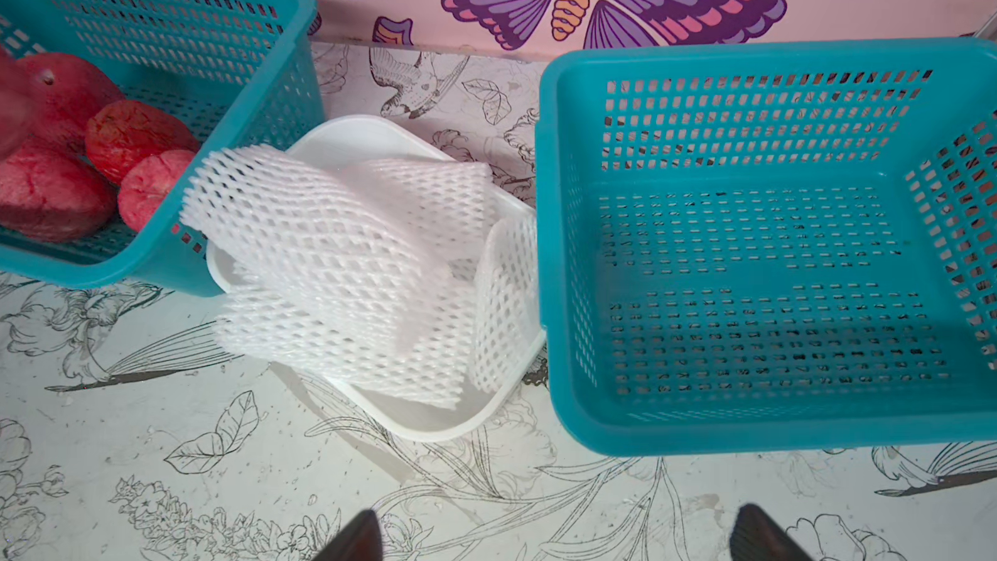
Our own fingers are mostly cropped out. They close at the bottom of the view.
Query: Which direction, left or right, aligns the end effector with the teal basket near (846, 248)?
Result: right
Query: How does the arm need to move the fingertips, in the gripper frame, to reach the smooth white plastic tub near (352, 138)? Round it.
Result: 0.17 m left, 0.04 m up, 0.30 m forward
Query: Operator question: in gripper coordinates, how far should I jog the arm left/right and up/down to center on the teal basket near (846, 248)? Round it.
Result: 0.24 m right, 0.04 m down
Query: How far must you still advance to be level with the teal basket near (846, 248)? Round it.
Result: 0.28 m
